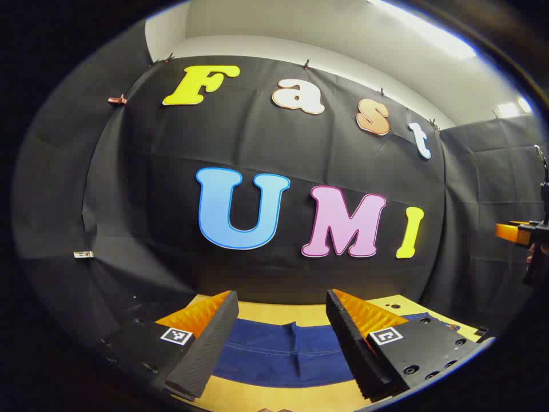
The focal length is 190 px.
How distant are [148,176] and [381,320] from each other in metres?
0.861

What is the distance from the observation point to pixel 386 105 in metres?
0.795

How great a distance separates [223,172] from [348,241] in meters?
0.598

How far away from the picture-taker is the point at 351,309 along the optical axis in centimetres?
9.7

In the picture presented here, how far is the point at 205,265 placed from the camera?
67.7cm

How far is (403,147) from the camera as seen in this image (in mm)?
780

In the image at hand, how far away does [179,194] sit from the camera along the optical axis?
65.2 centimetres

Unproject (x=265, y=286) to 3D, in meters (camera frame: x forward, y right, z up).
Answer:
(0.704, -0.043, -0.384)

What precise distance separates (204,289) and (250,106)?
94.1 cm

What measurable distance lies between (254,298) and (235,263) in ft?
0.700

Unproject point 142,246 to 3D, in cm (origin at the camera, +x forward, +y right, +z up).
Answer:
(63.8, -58.5, -19.7)

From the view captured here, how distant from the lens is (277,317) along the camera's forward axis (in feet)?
2.075

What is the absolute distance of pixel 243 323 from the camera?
55.7cm

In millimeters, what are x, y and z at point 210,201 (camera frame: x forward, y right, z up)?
(658, -240, 21)

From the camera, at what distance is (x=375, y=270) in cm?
74.9

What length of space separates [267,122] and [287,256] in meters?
0.638

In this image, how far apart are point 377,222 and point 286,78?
939 millimetres

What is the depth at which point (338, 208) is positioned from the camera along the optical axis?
717mm
